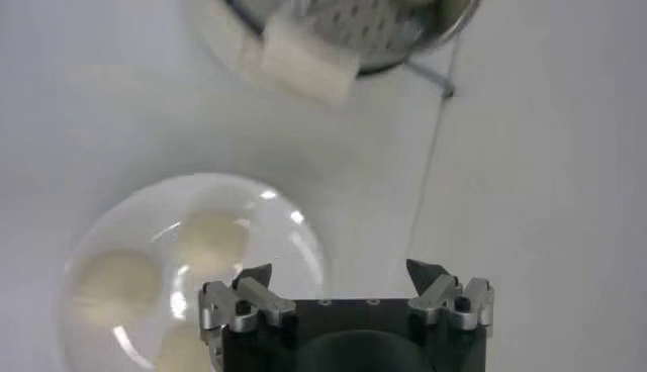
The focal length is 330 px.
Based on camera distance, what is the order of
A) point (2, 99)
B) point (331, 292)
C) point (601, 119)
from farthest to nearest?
point (331, 292) > point (601, 119) > point (2, 99)

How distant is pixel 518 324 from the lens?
1.262 feet

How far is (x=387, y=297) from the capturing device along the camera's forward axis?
1.811ft

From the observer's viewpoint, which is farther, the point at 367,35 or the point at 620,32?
the point at 620,32

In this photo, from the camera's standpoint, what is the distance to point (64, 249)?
35.8 centimetres

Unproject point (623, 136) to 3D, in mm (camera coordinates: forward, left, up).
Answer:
(354, -319, 59)

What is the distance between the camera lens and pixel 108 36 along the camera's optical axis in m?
0.367

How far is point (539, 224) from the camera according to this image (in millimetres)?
396

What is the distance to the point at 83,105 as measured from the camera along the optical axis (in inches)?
14.13

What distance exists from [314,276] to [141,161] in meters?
0.264

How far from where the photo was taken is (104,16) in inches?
14.34

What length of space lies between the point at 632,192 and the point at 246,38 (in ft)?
1.335

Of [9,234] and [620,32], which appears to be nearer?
[9,234]

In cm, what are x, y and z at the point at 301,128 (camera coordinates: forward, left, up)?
(47.1, 3.5, 8.9)

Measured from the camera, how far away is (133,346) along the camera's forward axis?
387 millimetres

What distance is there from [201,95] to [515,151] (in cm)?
41.6

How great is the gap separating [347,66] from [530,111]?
30.7 cm

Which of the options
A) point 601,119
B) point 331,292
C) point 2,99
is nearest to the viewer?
point 2,99

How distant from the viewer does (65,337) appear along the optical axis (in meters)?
0.360

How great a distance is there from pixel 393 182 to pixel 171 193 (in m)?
0.331

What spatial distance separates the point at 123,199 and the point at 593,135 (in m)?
0.544

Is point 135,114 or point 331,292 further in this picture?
point 331,292

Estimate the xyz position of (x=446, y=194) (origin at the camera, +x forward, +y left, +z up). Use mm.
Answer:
(527, -190, -4)
